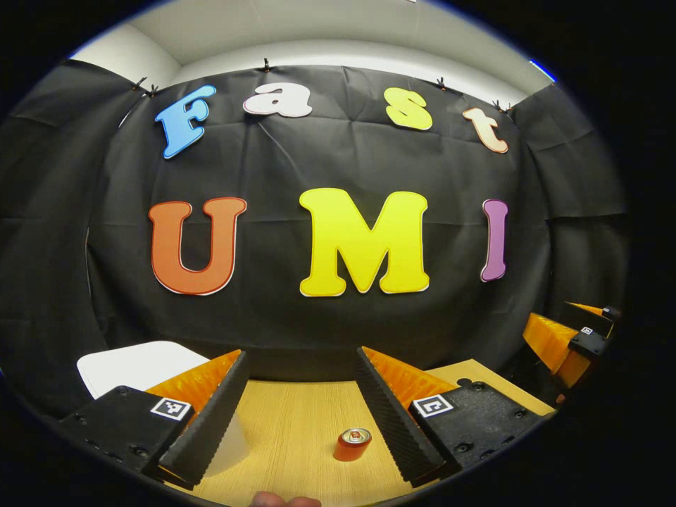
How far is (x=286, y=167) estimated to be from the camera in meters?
0.58

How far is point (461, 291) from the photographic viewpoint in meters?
0.60

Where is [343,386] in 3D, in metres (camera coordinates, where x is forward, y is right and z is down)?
(0.585, 0.035, 0.461)

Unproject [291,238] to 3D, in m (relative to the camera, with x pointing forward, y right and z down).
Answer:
(0.561, -0.116, -0.044)

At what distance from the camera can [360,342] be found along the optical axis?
0.57 metres

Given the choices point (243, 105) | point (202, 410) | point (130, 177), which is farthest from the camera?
point (243, 105)

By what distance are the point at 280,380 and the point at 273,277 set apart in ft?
1.22

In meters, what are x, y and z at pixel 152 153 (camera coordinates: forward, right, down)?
(0.503, -0.615, -0.409)

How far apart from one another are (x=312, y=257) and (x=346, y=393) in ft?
1.54

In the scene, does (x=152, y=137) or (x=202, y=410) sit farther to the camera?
(x=152, y=137)

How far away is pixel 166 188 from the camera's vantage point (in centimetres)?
51.5

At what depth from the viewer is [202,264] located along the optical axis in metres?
0.52

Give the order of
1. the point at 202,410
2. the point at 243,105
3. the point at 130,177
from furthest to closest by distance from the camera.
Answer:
the point at 243,105, the point at 130,177, the point at 202,410

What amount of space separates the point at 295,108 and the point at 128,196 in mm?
638

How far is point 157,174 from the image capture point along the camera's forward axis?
1.677 ft

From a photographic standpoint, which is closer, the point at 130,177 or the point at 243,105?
the point at 130,177

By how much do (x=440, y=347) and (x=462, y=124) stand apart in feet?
3.03

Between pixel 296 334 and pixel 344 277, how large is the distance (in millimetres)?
214

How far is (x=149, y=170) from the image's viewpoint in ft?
1.63

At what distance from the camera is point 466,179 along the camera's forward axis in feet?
2.10

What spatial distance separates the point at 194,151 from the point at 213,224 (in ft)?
1.00

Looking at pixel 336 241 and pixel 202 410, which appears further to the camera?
pixel 336 241

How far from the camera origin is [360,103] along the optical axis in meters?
0.63
